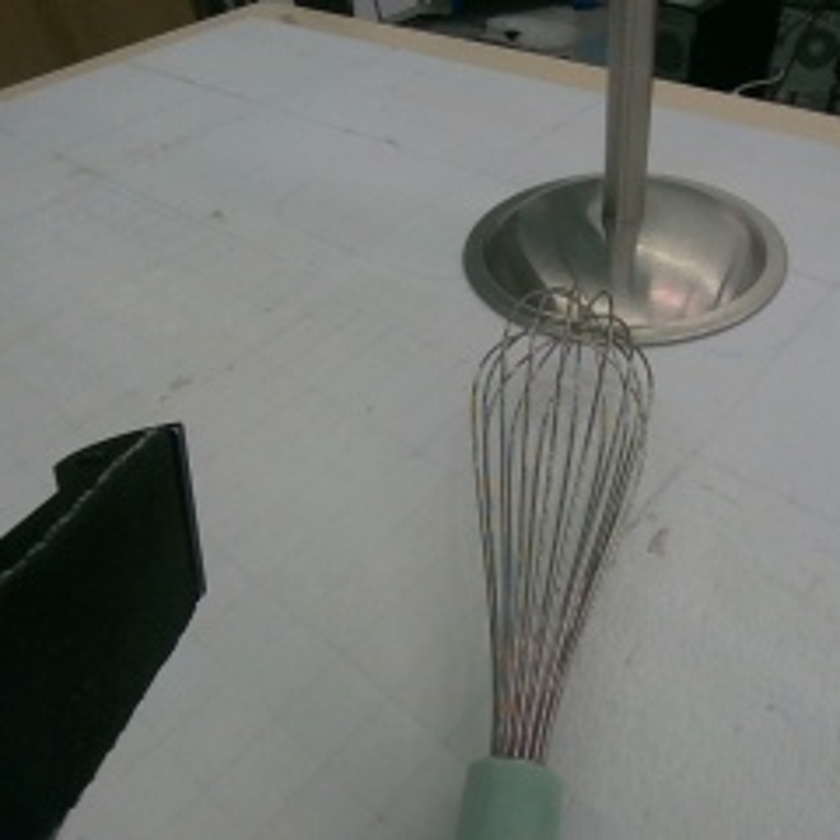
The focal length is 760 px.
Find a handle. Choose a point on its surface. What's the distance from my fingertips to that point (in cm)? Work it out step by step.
Where the fingertips would meet: pixel (535, 463), depth: about 11.2 cm
Handle: pixel (516, 789), depth: about 15.9 cm
Forward = object depth - fingertip depth = 15.9 - 11.2 = 4.7 cm
Right of the fingertips: about 0.0 cm
Down from the fingertips: about 7.1 cm
Total distance = sqrt(forward^2 + right^2 + down^2) = sqrt(4.7^2 + 0.0^2 + 7.1^2) = 8.5 cm
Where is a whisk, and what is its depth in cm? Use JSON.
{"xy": [561, 393], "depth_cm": 29.0}
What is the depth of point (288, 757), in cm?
19.7
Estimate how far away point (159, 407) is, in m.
0.303
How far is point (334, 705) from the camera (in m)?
0.206
